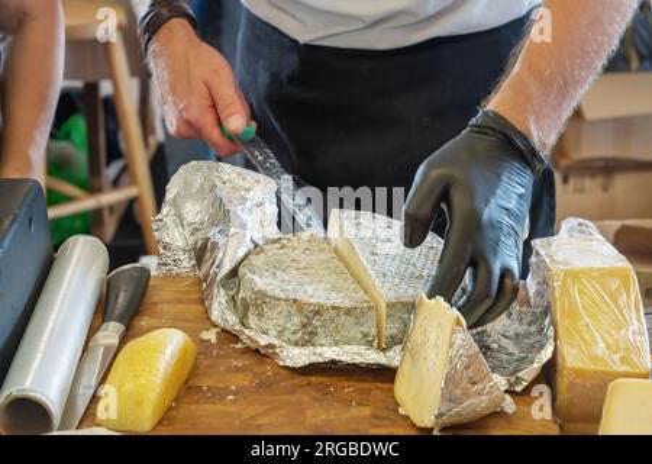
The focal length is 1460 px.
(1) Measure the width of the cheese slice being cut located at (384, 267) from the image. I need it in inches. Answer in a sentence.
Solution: To fit around the cheese slice being cut located at (384, 267), the fingers should spread 4.5 in.
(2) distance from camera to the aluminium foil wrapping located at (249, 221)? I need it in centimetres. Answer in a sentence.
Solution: In this image, the depth of the aluminium foil wrapping located at (249, 221) is roughly 137.7 cm.
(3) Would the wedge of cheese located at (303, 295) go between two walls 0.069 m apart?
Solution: No.
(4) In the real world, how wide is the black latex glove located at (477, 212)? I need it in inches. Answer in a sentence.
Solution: To fit around the black latex glove located at (477, 212), the fingers should spread 3.9 in.
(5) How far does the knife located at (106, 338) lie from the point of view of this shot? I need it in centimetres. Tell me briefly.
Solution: The depth of the knife located at (106, 338) is 125.9 cm.
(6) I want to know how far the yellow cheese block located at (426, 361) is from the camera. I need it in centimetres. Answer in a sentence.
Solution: In this image, the depth of the yellow cheese block located at (426, 361) is roughly 115.9 cm.
